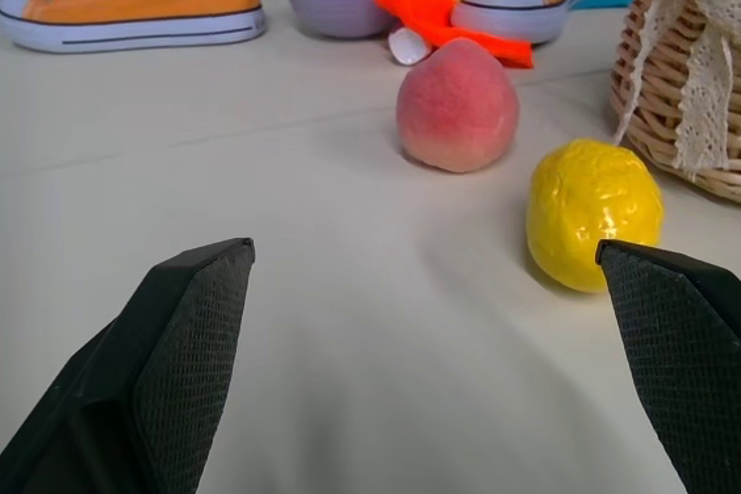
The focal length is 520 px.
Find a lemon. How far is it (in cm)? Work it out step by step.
Location: (593, 214)
Endpoints: (532, 259), (644, 163)
Apparent span = sqrt((644 - 532)^2 + (259 - 163)^2) = 148 px
True span ≈ 5.7 cm
Distance from the camera = focal length * true span / apparent span = 520 * 5.7 / 148 = 20.0 cm
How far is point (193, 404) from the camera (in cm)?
7.3
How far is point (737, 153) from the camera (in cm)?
23.6
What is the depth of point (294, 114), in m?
0.362
